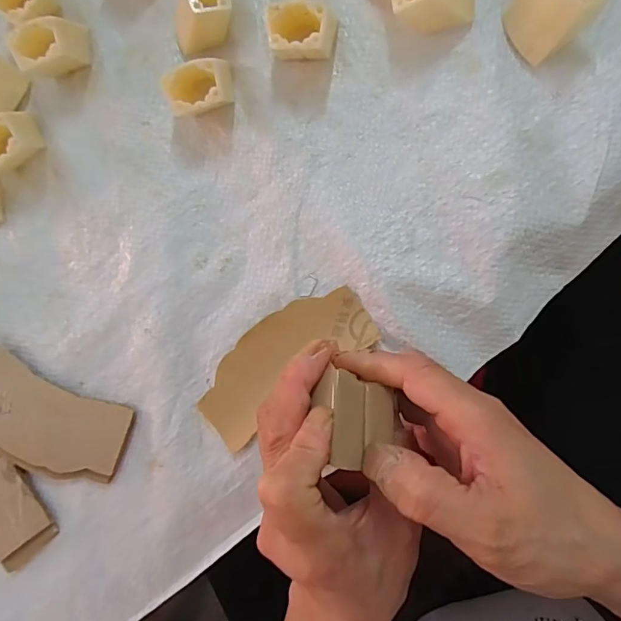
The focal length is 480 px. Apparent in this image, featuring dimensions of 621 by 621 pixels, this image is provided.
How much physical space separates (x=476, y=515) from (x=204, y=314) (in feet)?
0.615

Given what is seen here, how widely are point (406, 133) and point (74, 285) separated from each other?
0.228 meters

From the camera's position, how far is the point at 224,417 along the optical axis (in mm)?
284

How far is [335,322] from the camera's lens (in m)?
0.277

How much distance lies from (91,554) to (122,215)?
0.674 ft

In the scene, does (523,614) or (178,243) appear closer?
(523,614)

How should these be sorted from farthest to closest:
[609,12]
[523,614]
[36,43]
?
[36,43] → [609,12] → [523,614]

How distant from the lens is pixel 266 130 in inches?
11.54

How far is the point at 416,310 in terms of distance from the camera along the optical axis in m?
0.268

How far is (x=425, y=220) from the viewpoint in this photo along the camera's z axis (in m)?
0.273

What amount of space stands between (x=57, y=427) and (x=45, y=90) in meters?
0.228

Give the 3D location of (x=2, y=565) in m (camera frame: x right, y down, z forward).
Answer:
(-0.184, 0.153, 0.296)

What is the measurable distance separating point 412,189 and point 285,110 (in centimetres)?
9.3

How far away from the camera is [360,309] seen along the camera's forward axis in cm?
27.5

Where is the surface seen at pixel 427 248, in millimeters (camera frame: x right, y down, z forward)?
(68, -36, 270)

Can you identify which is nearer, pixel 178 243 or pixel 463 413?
pixel 463 413

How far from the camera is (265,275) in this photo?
0.948 feet

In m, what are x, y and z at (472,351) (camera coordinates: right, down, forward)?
(0.094, 0.024, 0.271)

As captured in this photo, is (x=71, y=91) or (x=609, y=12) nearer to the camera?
(x=609, y=12)

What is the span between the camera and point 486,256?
0.262m

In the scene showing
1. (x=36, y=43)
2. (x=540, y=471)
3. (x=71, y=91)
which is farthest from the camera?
(x=71, y=91)

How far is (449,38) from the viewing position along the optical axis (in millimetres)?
276
